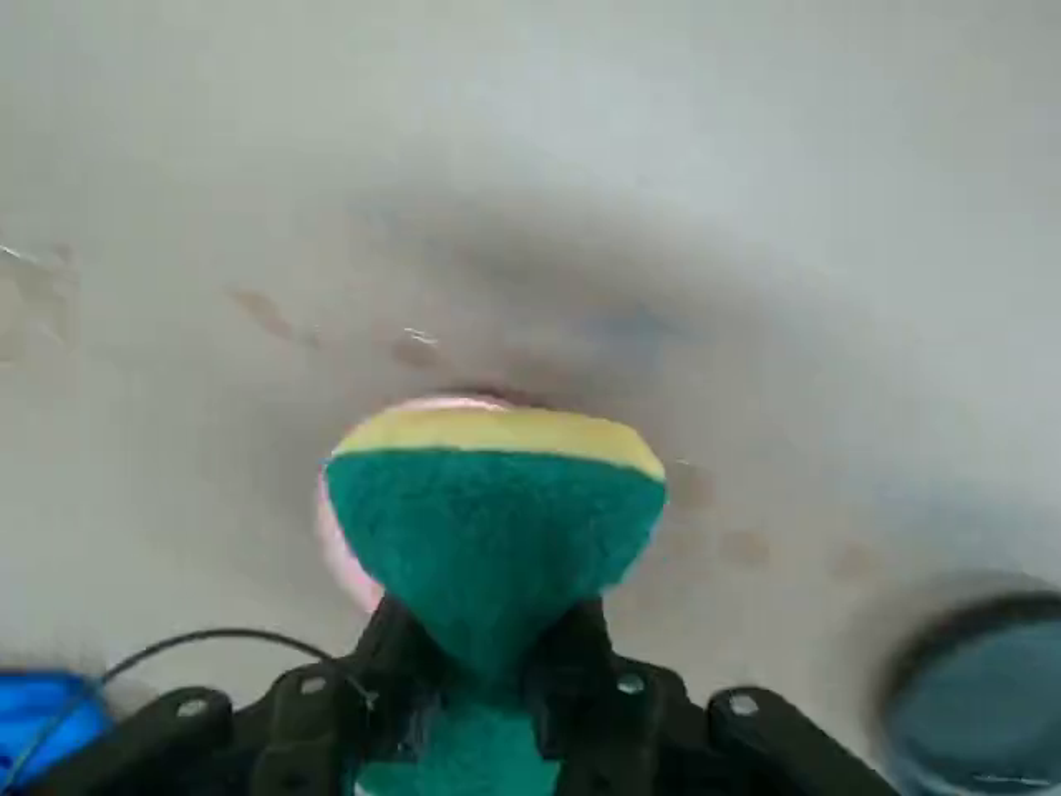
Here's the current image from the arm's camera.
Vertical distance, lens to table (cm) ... 31.7
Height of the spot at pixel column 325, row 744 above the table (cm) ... 25.4
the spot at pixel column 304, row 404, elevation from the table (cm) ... 0.0
